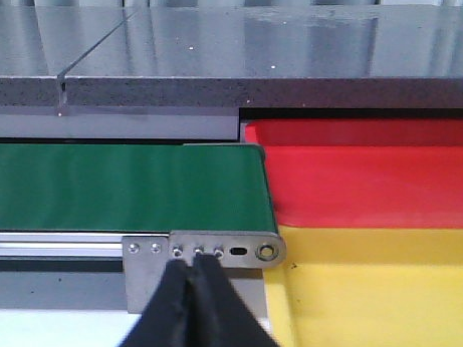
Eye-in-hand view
Operator: Where along the depth axis is the yellow tray near (395, 315), counting from the camera? Answer in cm. Answer in JSON.
Robot: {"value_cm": 35.9}
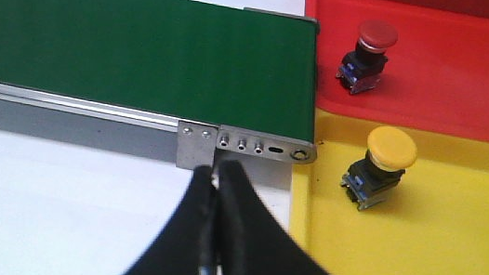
Operator: Where along the depth axis is the red button near (376, 33), counting from the camera? Answer in cm. Answer in JSON.
Robot: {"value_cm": 44.5}
